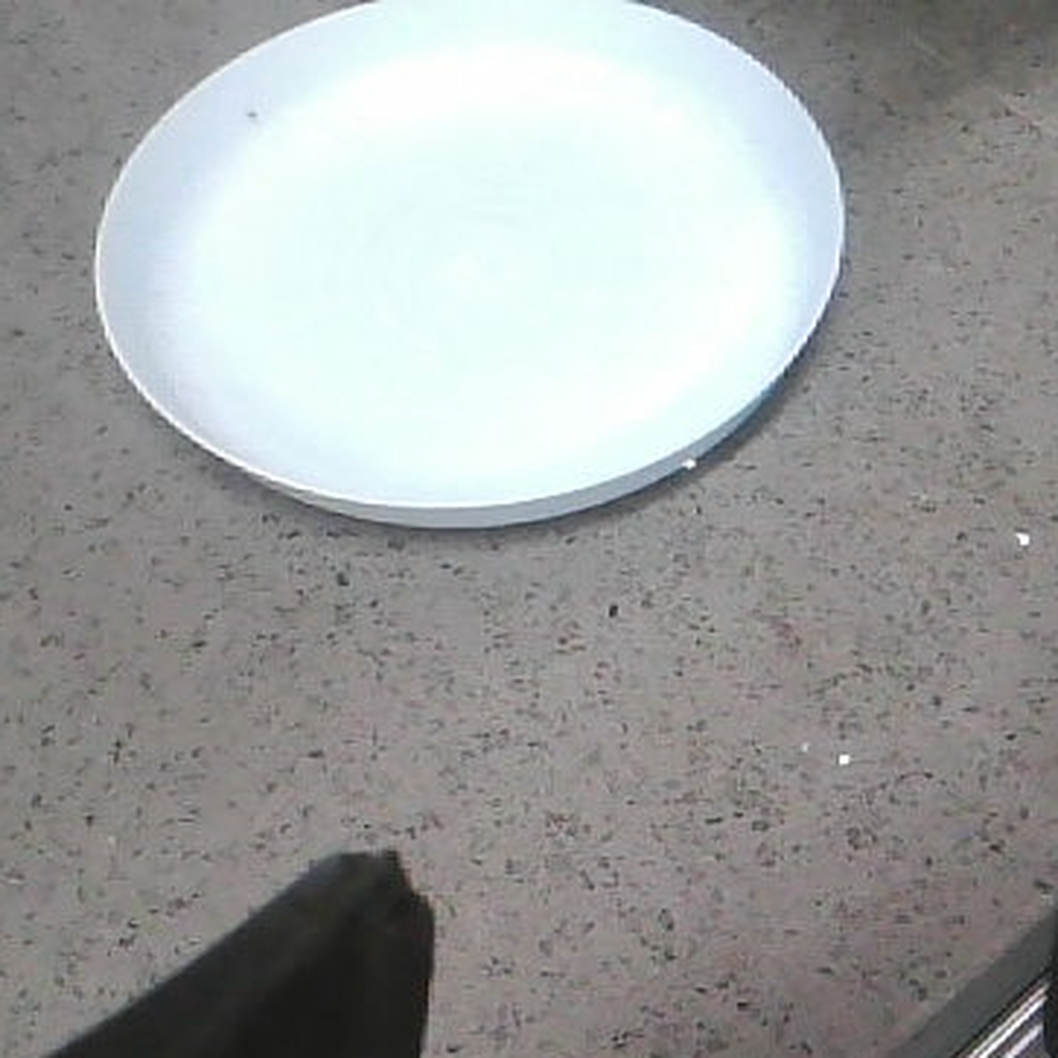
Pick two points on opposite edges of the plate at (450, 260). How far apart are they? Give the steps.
Physical span ≈ 18.2 cm
Edge pixels: (97, 263), (837, 263)
Span in the image = 837 - 97 = 740 px
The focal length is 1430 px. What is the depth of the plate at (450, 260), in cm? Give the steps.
Distance = focal length × physical span / span in the image = 1430 × 18.2 / 740 = 35.2 cm
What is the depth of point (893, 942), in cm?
28.0
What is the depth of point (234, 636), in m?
0.317
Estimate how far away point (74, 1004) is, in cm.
27.3
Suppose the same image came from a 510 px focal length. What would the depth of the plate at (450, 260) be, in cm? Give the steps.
Distance = focal length × physical span / span in the image = 510 × 18.2 / 740 = 12.5 cm
